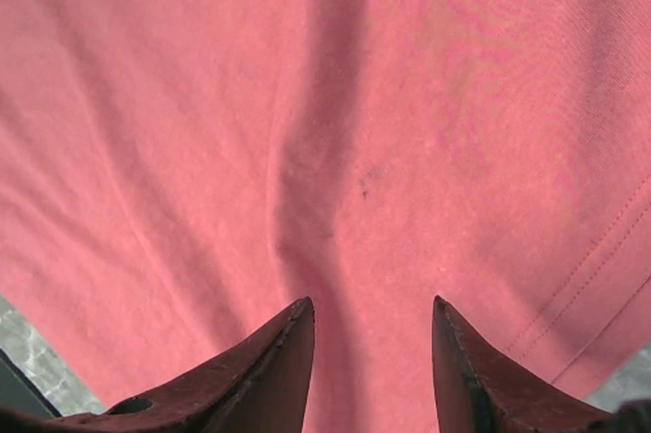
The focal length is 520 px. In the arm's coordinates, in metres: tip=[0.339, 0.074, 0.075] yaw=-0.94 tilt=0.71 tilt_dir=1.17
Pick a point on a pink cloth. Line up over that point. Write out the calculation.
Pink cloth: at (540, 128)
Where the gripper would land: (442, 254)
Gap right in the image ≈ 0.033 m
Gap up in the image ≈ 0.049 m
Image right, in the arm's axes = (cos(yaw), sin(yaw)) = (cos(-0.94), sin(-0.94)) = (0.590, -0.808)
Image up, in the arm's axes = (-sin(yaw), cos(yaw)) = (0.808, 0.590)
Move = gap right · image right + gap up · image up = 0.033 · (0.590, -0.808) + 0.049 · (0.808, 0.590) = (0.059, 0.002) m
Goal = tip + move = (0.339, 0.074) + (0.059, 0.002) = (0.398, 0.076) m
Length of the move = √(0.059² + 0.002²) = 0.059 m
Already lined up (within 0.02 m)? 0.059 ≥ 0.02, so no
